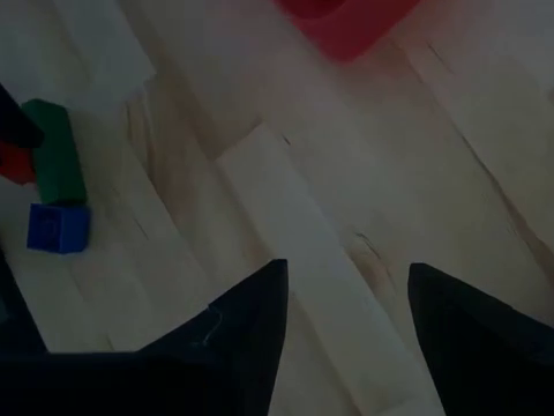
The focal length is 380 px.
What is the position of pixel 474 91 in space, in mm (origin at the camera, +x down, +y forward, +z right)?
(-65, 200, 111)

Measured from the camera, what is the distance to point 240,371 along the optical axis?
63 millimetres

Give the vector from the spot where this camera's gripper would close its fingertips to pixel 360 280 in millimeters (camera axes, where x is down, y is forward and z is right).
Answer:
(24, 115, 28)

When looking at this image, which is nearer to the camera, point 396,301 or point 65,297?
point 396,301

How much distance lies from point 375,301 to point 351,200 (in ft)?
0.203

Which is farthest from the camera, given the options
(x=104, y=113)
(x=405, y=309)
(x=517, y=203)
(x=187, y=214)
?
(x=104, y=113)

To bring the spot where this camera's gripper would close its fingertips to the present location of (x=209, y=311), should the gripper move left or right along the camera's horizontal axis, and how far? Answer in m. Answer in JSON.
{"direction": "left", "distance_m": 0.036}

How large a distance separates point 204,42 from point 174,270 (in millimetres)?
158

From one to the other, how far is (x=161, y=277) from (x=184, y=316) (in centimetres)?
3.2

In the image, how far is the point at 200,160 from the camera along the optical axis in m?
0.263

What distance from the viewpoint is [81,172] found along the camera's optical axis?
300 mm

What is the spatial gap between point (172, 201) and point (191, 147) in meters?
0.040

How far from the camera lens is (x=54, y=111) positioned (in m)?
0.295

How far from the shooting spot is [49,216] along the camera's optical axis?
0.281 m

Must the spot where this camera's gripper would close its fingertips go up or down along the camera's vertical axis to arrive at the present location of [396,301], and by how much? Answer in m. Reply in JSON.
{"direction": "down", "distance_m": 0.035}

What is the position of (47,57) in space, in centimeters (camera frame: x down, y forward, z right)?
(-11.8, 31.4, -17.8)

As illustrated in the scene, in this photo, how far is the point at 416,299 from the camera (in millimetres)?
96

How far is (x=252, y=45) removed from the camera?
0.820 feet

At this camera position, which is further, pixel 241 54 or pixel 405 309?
pixel 241 54

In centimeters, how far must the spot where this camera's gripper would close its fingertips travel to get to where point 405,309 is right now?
12.4

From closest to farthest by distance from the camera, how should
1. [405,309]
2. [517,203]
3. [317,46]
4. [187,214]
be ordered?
[517,203]
[405,309]
[317,46]
[187,214]

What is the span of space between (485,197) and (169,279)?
21.1 centimetres

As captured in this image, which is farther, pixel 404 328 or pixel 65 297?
pixel 65 297

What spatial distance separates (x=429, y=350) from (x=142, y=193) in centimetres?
23.8

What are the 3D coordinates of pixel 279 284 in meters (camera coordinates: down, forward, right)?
(0.018, 0.091, 0.001)

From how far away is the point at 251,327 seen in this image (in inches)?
2.67

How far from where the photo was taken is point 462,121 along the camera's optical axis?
7.95 inches
